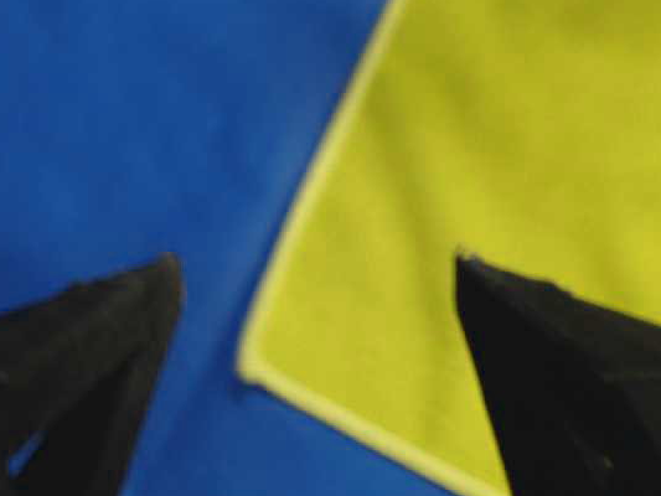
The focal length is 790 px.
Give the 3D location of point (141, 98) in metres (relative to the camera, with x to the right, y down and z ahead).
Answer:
(-0.073, -0.058, 0.304)

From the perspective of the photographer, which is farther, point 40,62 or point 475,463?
point 40,62

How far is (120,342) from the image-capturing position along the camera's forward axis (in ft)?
0.365

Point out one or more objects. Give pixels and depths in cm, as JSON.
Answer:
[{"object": "towel", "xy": [525, 140], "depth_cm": 29.1}]

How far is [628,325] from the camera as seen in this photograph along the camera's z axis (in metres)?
0.100

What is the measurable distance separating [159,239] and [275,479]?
0.092 metres

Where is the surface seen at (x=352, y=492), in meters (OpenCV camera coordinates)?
(0.006, 0.069, 0.223)

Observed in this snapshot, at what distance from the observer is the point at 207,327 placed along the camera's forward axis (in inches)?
9.82

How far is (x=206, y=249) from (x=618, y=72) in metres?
0.175

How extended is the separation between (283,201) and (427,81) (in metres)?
0.078

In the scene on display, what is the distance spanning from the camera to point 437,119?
0.296 m

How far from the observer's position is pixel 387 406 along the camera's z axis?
23.6cm

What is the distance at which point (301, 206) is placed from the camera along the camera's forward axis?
10.80 inches

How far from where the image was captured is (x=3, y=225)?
26.9 cm

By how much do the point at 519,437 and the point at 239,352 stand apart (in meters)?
0.137

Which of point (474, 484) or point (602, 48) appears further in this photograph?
point (602, 48)

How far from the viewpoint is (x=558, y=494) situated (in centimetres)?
10.5
